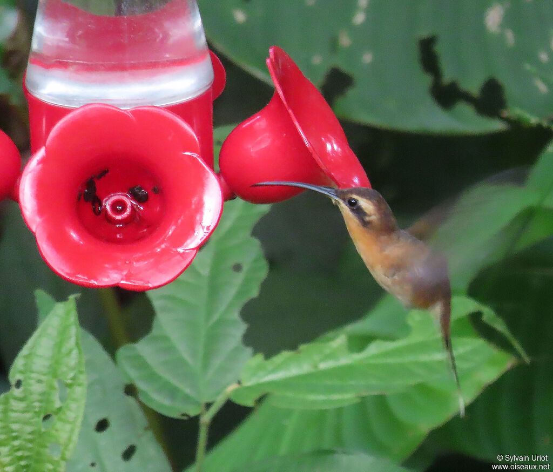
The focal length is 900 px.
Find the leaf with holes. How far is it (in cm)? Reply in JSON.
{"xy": [375, 365], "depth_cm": 32.3}
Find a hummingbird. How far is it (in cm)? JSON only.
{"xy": [395, 256], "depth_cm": 27.9}
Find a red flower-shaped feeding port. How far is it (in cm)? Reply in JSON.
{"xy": [120, 196], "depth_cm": 23.5}
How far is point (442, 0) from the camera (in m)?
0.381
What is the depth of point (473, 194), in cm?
28.8
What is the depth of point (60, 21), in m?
0.251
